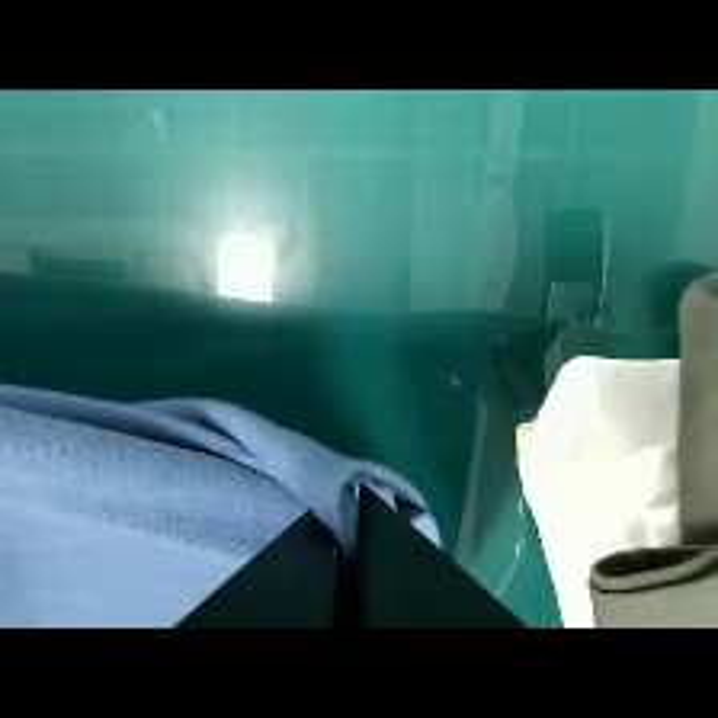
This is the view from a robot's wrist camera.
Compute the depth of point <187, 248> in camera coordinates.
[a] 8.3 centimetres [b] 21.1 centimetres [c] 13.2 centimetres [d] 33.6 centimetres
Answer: [d] 33.6 centimetres
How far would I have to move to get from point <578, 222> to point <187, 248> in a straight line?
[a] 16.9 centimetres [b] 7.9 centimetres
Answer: [a] 16.9 centimetres
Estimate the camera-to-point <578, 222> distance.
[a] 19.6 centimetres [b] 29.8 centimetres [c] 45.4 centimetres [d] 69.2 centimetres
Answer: [b] 29.8 centimetres
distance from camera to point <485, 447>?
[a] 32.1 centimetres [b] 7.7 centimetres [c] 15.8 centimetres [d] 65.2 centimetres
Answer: [a] 32.1 centimetres
